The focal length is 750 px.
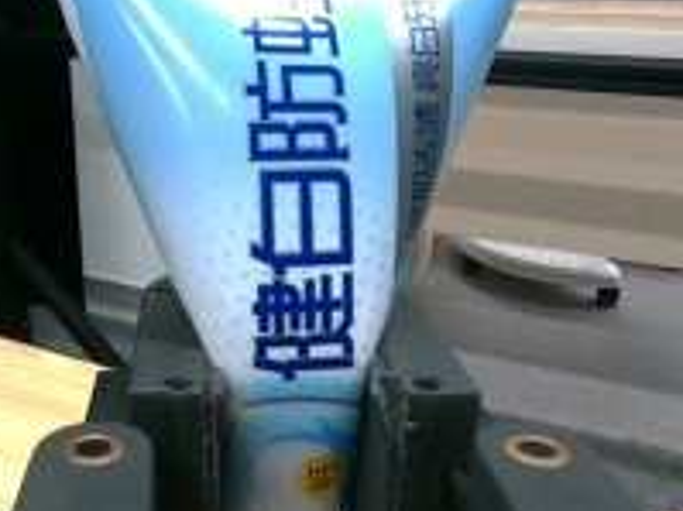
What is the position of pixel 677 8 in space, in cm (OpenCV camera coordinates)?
(54.5, -40.9, 137.1)

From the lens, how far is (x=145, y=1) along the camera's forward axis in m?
0.076

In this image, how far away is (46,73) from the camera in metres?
1.415

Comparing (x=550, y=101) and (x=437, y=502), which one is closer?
(x=437, y=502)

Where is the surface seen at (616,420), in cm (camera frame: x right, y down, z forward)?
(52.4, 32.5, 156.4)

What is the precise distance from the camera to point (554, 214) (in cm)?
148.8

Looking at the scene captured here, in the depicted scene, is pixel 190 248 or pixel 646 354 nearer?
pixel 190 248

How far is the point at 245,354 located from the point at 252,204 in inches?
0.65

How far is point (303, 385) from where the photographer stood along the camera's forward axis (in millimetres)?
83

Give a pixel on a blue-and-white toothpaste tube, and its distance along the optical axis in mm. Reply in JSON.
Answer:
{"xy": [286, 183], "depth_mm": 79}

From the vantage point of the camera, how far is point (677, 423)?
157.2cm

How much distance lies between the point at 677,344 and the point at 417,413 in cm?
194.4

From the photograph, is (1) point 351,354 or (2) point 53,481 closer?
(2) point 53,481

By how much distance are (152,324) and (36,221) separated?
5.173ft

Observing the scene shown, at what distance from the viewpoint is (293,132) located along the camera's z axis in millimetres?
79

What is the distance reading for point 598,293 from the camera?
79.91 inches

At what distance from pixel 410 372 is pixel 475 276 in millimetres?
2106

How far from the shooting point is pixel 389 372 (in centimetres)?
8.2
